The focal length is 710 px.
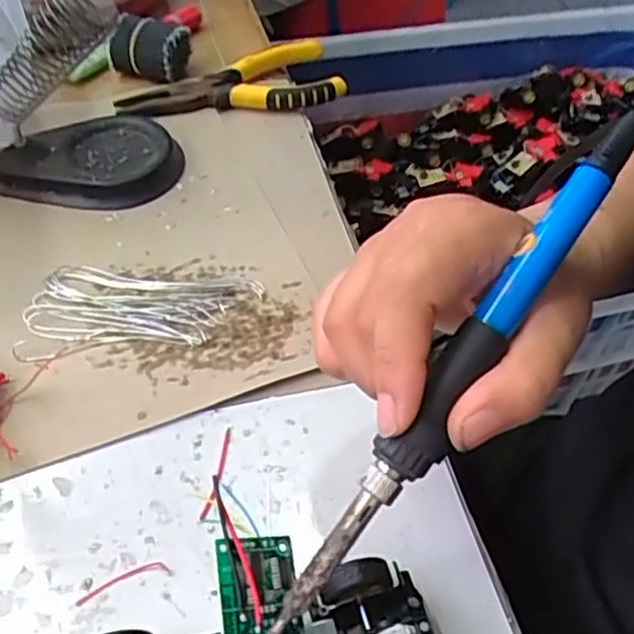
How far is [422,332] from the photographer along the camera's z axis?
0.693ft

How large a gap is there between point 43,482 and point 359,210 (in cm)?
80.3

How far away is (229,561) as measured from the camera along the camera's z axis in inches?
9.05

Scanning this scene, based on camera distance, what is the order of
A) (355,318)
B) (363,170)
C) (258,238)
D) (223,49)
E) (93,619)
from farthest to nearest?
(363,170) → (223,49) → (258,238) → (93,619) → (355,318)

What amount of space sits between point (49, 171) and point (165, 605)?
0.275 m

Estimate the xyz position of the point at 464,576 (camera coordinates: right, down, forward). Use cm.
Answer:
(6.0, 10.6, 28.9)

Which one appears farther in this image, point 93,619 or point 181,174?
point 181,174

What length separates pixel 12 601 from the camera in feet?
0.944

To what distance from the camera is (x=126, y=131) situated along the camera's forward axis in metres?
0.471

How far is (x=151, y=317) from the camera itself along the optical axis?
1.249 ft

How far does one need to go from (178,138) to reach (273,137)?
0.064m

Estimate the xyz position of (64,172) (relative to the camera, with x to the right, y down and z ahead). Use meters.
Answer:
(-0.155, -0.089, 0.438)

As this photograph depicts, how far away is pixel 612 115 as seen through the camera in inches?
47.88

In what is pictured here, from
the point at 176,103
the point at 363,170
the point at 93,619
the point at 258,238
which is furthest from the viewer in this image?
the point at 363,170

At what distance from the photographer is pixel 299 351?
1.197 feet

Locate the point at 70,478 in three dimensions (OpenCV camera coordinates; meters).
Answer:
(-0.112, 0.073, 0.323)

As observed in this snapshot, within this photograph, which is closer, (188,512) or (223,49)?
(188,512)

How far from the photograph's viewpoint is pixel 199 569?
29.7 cm

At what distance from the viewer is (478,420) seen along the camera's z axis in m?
0.213

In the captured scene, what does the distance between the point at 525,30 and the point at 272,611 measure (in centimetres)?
122.5

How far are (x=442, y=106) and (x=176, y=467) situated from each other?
3.463 feet

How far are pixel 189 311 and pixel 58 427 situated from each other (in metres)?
0.089

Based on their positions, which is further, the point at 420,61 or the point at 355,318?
the point at 420,61
